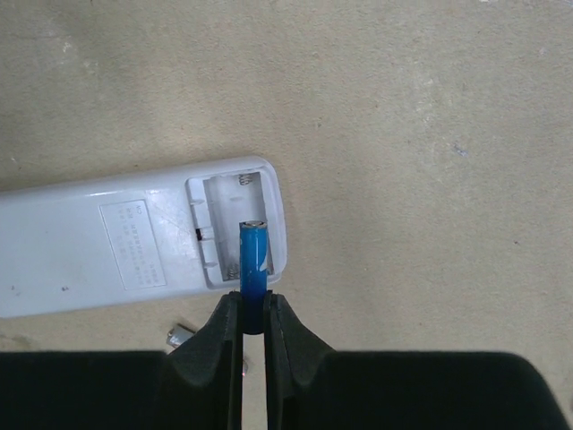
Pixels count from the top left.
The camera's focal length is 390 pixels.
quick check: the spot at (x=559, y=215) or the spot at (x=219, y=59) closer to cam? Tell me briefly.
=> The spot at (x=219, y=59) is nearer the lens.
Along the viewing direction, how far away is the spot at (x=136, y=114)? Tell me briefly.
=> 15.0 cm.
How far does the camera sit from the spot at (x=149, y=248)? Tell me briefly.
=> Looks like 15.2 cm.
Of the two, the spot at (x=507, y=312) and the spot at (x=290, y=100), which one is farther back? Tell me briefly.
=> The spot at (x=507, y=312), it's more distant.
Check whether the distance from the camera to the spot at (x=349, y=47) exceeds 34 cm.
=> No.
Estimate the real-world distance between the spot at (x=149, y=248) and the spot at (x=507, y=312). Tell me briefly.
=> My estimate is 17.4 cm.
